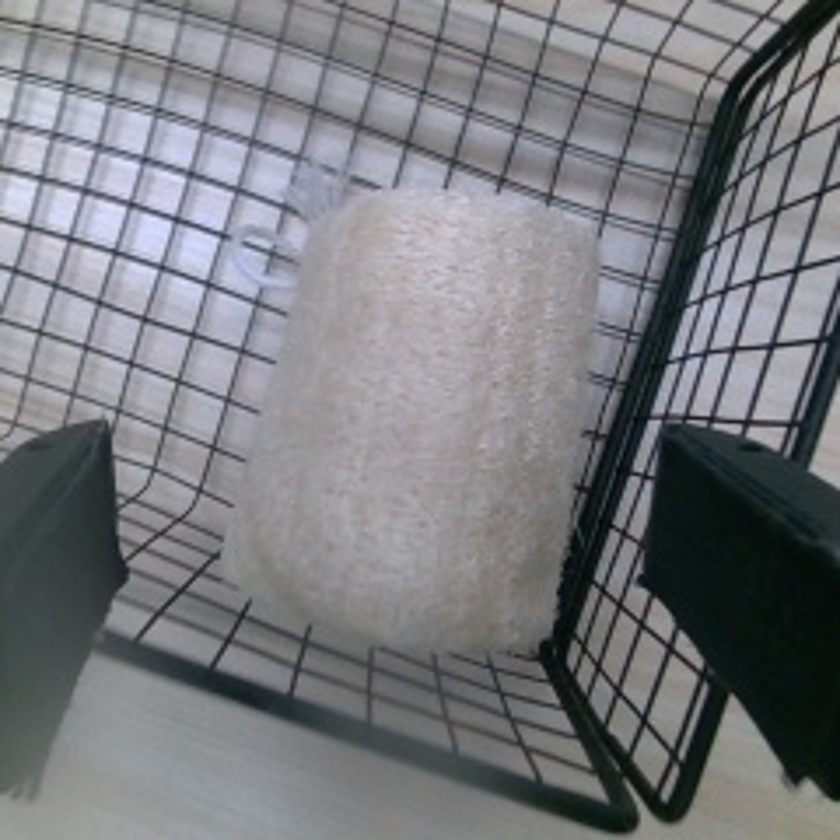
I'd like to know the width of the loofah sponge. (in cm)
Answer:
6 centimetres, roughly.
